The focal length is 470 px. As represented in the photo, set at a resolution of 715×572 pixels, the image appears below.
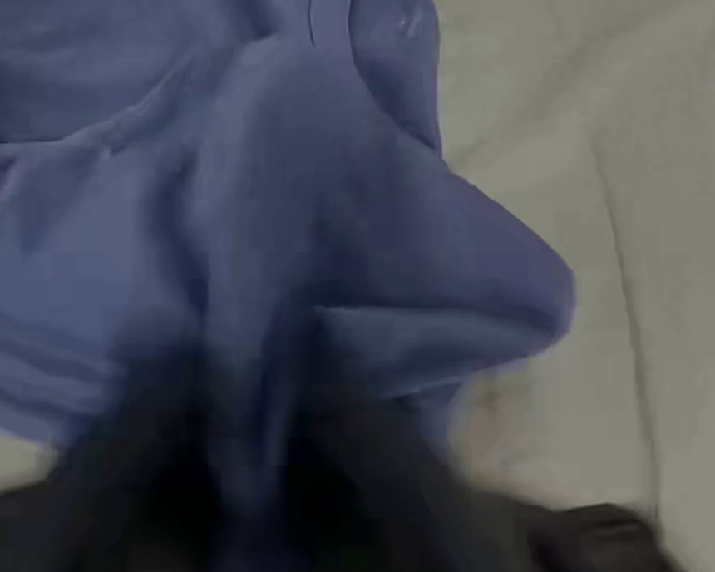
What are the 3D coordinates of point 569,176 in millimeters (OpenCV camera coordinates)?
(89, -39, 182)

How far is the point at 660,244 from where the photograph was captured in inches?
7.12

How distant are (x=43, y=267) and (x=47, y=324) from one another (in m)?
0.02

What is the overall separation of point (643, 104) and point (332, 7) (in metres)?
0.16

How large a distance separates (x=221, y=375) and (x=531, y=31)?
213 millimetres

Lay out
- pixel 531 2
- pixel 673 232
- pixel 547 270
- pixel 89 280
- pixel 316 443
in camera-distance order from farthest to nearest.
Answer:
pixel 531 2, pixel 673 232, pixel 547 270, pixel 89 280, pixel 316 443

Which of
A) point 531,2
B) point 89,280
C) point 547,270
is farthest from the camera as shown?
point 531,2

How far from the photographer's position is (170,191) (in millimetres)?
128

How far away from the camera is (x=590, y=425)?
0.15 m

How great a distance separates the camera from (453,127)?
0.588ft

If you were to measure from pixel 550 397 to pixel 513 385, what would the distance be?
1.5cm

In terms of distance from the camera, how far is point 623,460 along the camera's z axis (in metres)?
0.15

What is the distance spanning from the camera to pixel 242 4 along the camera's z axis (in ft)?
0.58

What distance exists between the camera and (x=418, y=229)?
13.7 cm

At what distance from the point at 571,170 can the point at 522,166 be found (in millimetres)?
24

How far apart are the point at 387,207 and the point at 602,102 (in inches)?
5.50

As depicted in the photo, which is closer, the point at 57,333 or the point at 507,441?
the point at 57,333

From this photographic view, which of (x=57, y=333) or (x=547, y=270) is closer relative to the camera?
(x=57, y=333)

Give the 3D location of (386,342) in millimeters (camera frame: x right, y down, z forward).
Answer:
(8, 15, 130)

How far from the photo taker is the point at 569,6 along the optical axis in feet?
0.72

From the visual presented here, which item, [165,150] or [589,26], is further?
[589,26]

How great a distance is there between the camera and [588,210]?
17.9 cm

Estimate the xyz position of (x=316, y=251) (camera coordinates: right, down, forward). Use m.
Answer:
(-0.011, -0.010, 0.132)
